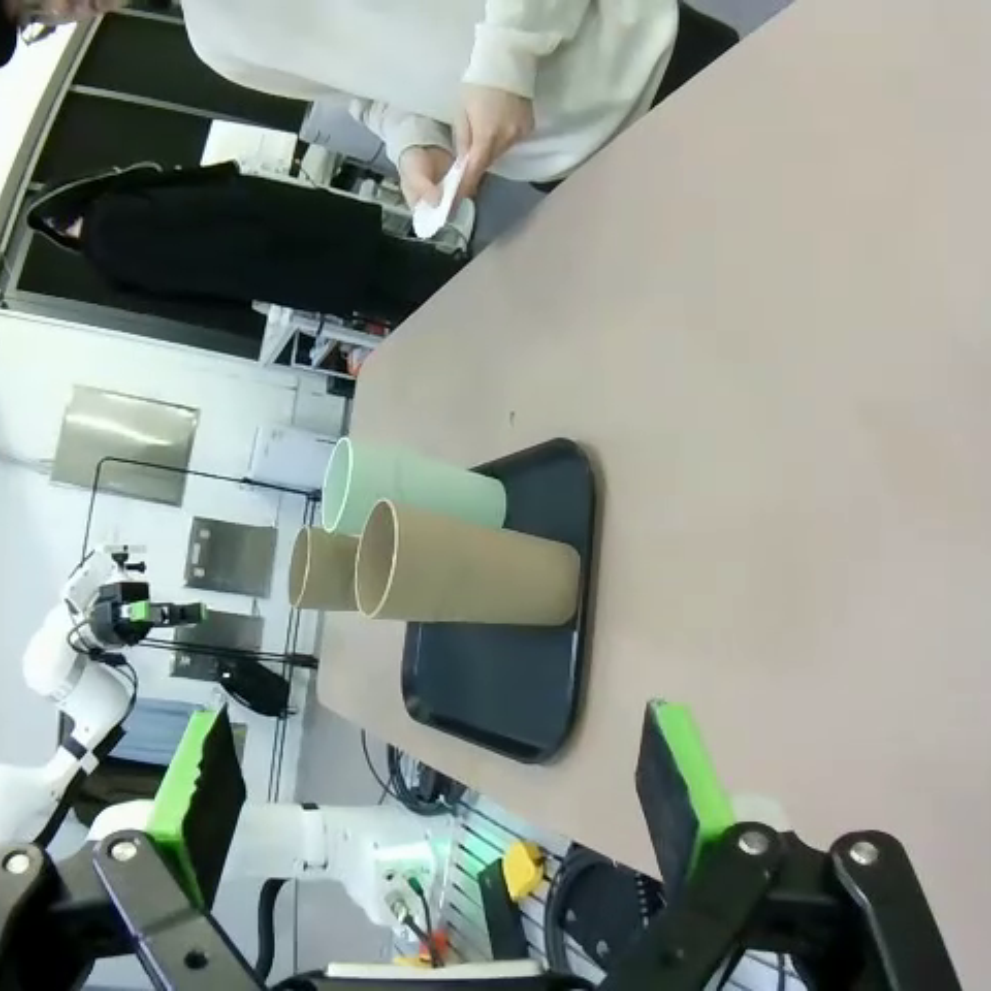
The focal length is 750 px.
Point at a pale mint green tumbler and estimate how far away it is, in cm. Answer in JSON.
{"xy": [366, 473], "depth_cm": 62.5}
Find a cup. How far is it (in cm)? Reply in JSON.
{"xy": [426, 566], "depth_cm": 49.7}
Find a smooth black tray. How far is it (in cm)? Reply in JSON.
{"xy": [494, 686], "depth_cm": 65.9}
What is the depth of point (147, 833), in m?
0.098
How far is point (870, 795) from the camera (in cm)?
29.9
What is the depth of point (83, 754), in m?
1.013
